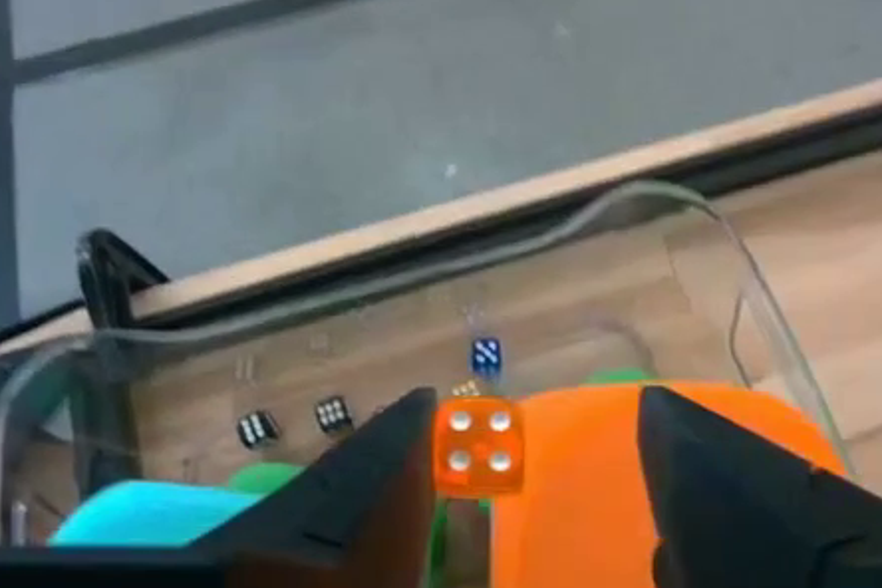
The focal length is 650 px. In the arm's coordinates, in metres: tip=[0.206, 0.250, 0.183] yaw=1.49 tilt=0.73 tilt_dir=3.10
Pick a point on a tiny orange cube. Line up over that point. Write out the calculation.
Tiny orange cube: at (479, 443)
Spot straight below the gripper: (536, 443)
Offset right in the image: about -0.010 m
Offset up in the image: about -0.007 m
Image right, in the arm's axes = (cos(yaw), sin(yaw)) = (cos(1.49), sin(1.49)) = (0.081, 0.997)
Image up, in the arm's axes = (-sin(yaw), cos(yaw)) = (-0.997, 0.081)
Move = offset right * image right + offset up * image up = -0.010 * (0.081, 0.997) + (-0.007) * (-0.997, 0.081) = (0.006, -0.011) m
Goal = tip + move = (0.206, 0.250) + (0.006, -0.011) = (0.212, 0.239) m
Length of the move = sqrt(0.006^2 + (-0.011)^2) = 0.013 m
Lined up to begin with (within 0.02 m)? 0.013 < 0.02, so yes
